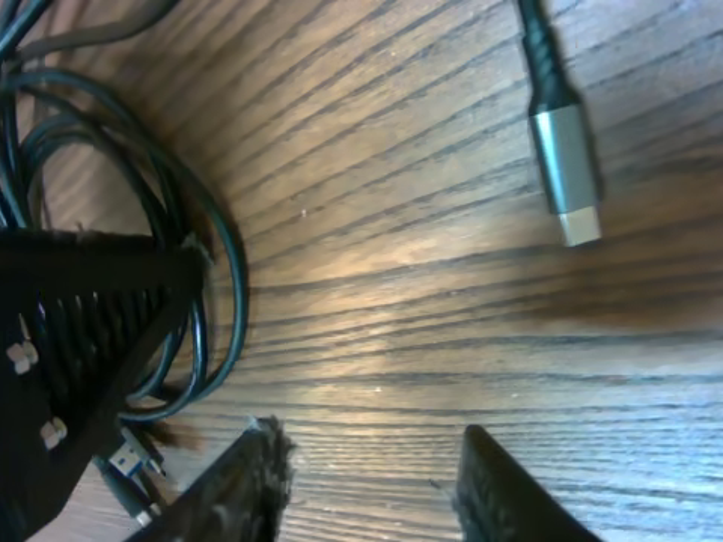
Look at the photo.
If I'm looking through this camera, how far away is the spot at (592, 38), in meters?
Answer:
It's about 0.093 meters away.
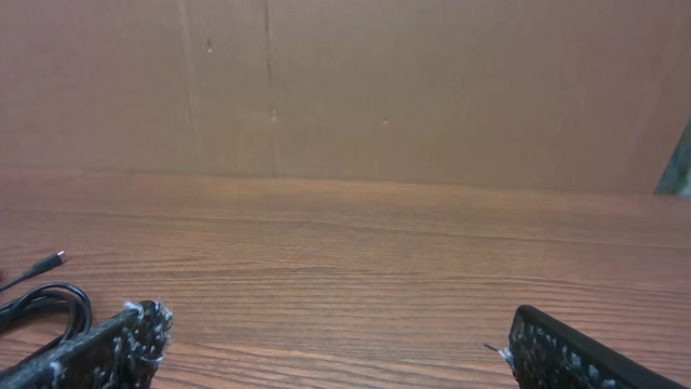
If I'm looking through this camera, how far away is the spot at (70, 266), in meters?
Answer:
It's about 0.403 meters away.
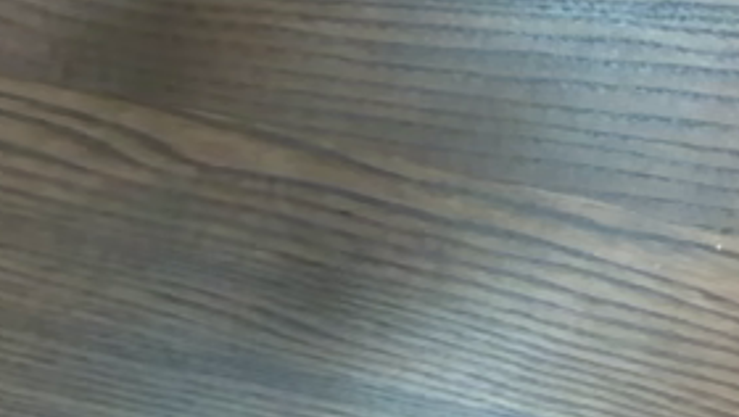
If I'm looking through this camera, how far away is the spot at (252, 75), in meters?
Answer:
It's about 0.249 meters away.
